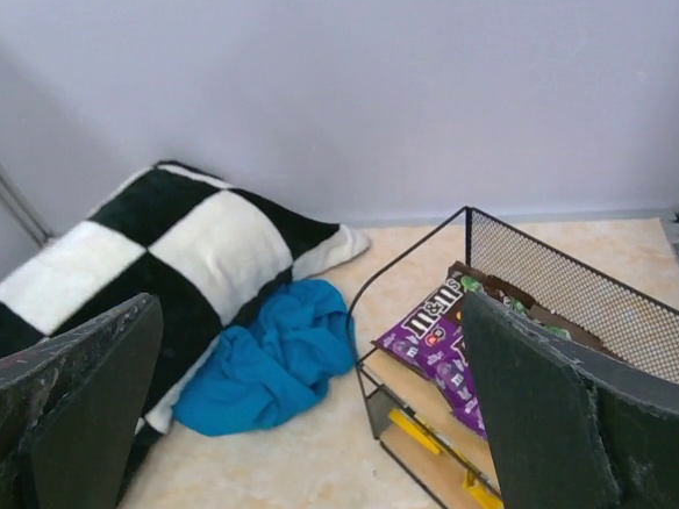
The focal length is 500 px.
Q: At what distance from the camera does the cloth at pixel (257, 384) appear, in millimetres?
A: approx. 618 millimetres
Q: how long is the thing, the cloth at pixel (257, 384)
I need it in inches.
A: approx. 10.0 inches
